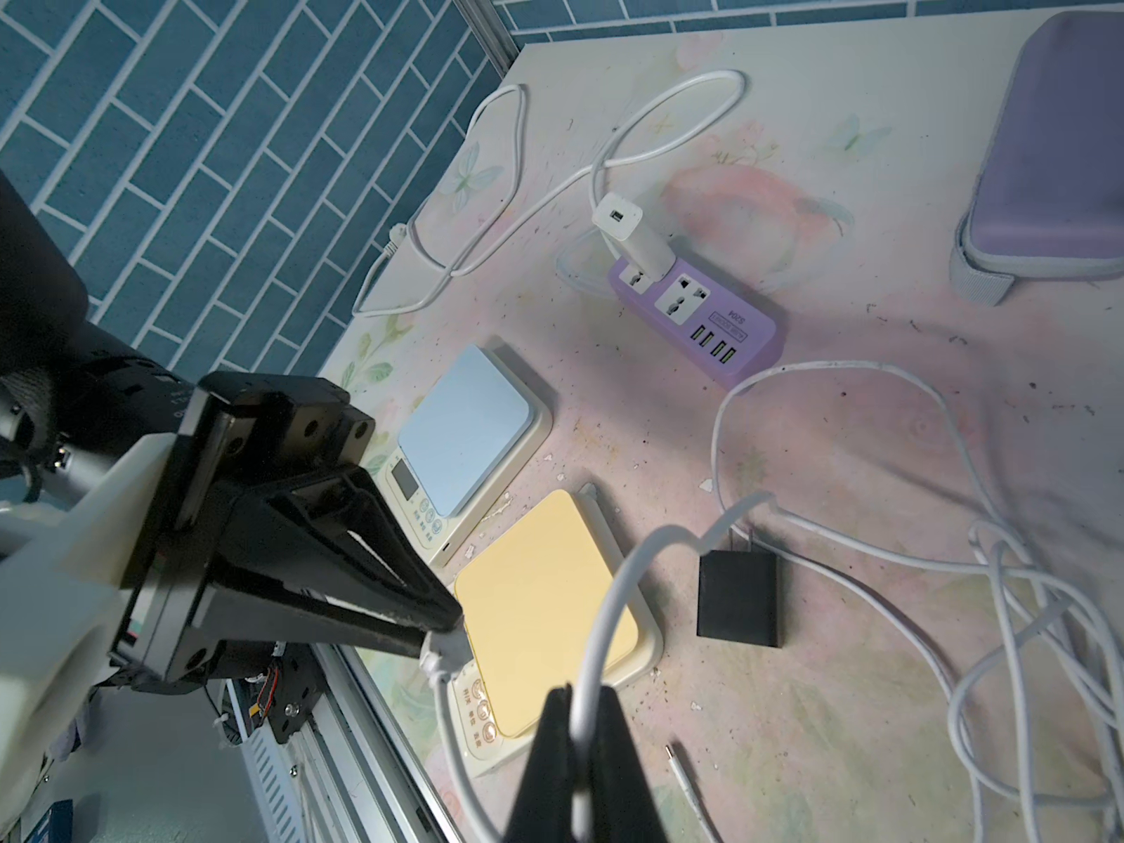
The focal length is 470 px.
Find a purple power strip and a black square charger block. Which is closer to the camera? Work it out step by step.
Purple power strip: pixel (725, 335), depth ≈ 35.0 cm
Black square charger block: pixel (739, 574), depth ≈ 29.2 cm
Depths: 29.2 < 35.0
Closer: black square charger block
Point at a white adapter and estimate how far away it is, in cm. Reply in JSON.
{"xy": [617, 215], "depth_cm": 36.0}
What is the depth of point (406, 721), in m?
0.41
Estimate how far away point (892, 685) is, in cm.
26.0
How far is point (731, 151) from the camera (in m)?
0.45
